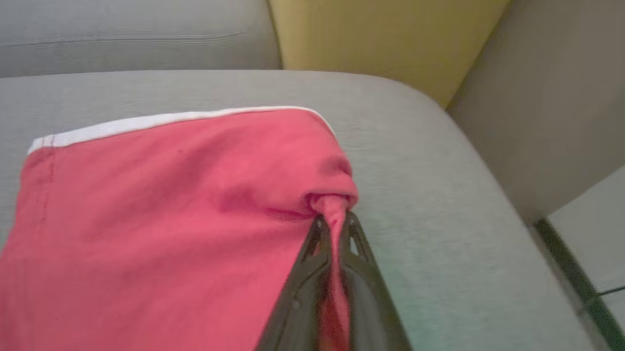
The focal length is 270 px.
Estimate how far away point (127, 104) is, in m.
0.230
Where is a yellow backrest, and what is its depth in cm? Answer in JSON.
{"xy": [376, 27], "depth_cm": 34.5}
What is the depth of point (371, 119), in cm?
26.3
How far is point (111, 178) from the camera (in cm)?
17.2
